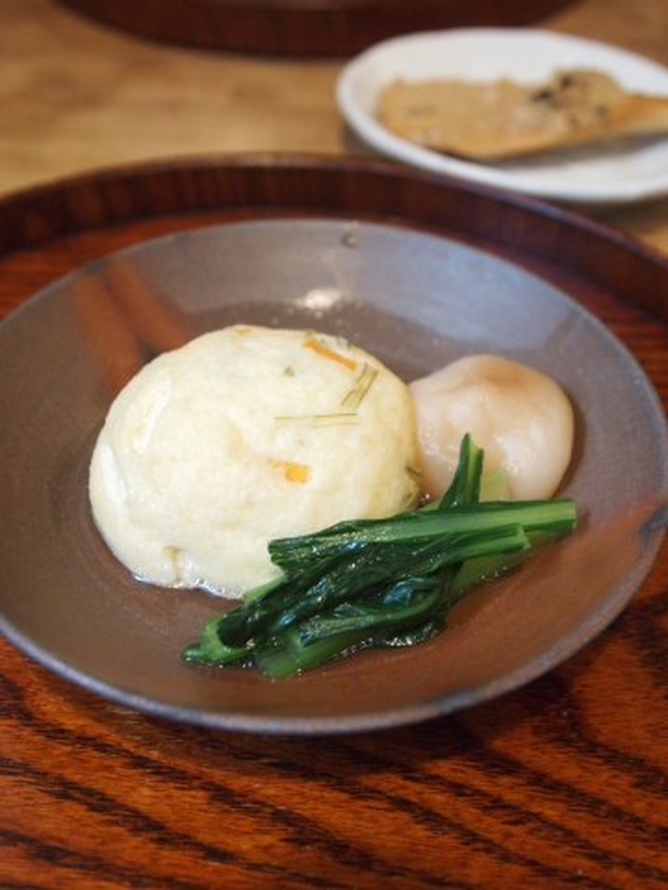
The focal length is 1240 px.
[request] How long is the green leafy vegetable please? In meters, please.
[reply] 0.087 m
[request] What is the real-world size of the yellow garnish strand at pixel <329, 353> at its longest? In meters, please.
[reply] 0.014 m
